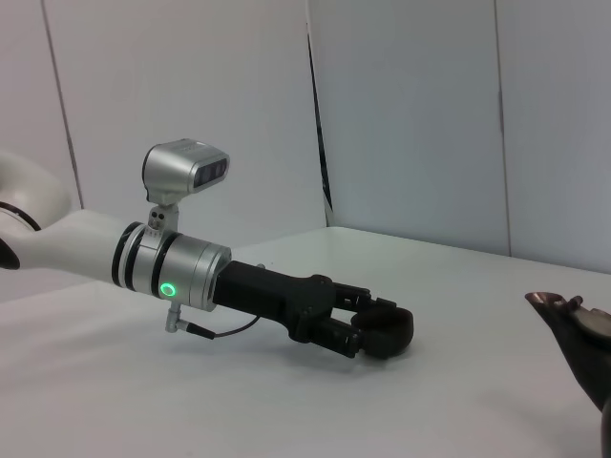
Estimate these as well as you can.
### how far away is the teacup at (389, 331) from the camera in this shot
approx. 50.7 cm

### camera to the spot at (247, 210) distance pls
approx. 96.6 cm

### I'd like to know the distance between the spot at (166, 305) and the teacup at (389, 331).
approx. 34.8 cm

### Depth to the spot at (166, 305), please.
approx. 74.3 cm

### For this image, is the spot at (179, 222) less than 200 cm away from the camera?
yes

